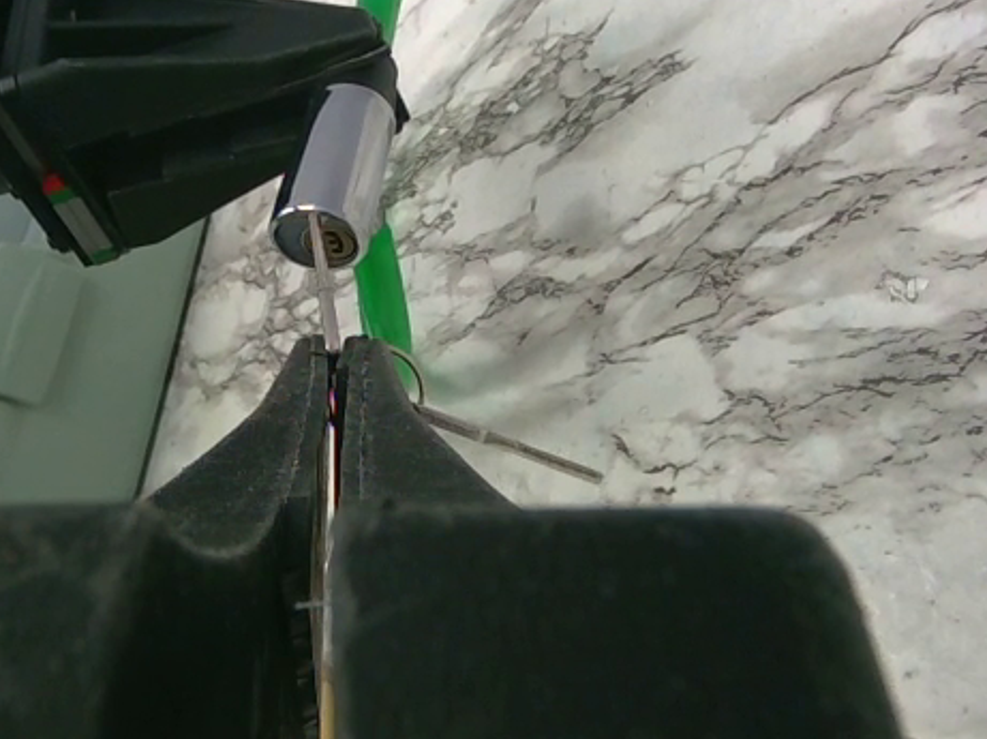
Input: Taking image rows numbered from the top, is the row of the cylinder at <337, 176> minus the row of the green tube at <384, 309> negative or positive?
Output: negative
Input: If the robot must leave behind whichever item appears nearer the bottom of the photo, which of the cylinder at <337, 176> or the green tube does it take?
Output: the cylinder
